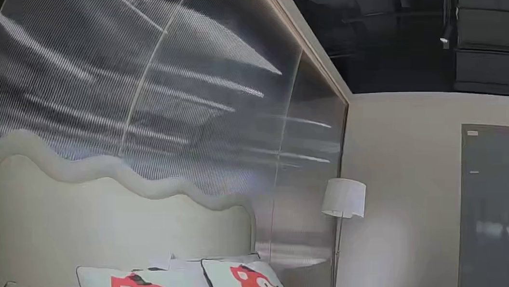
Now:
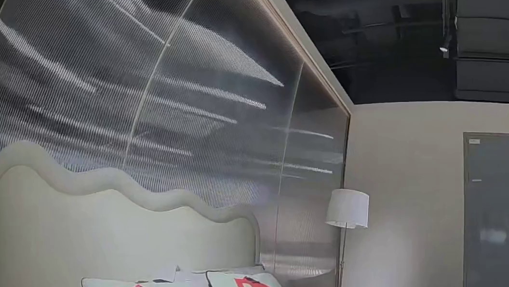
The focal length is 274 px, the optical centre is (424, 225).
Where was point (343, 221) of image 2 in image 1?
[339, 211]
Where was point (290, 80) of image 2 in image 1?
[289, 68]
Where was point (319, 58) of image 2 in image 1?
[318, 47]
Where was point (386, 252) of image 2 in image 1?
[382, 243]
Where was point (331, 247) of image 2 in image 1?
[327, 236]
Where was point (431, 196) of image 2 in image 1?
[428, 187]
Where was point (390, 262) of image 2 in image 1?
[385, 252]
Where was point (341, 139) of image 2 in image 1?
[339, 128]
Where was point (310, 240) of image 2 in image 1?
[305, 229]
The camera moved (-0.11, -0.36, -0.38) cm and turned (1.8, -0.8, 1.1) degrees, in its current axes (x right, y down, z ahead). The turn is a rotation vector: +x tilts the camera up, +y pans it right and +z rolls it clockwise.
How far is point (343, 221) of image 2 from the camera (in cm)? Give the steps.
Match in image 1: (339, 211)
Lens distortion: small
With the camera's turn undone = (339, 211) rotated by (-1.8, 0.8, -1.1) degrees = (343, 221)
Shift in x = 343 − 343 = 0 px, too small to triangulate
Depth ≈ 222.4 cm
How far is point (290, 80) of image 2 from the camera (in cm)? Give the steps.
Match in image 1: (289, 68)
Lens distortion: too large to triangulate
Depth ≈ 185.5 cm
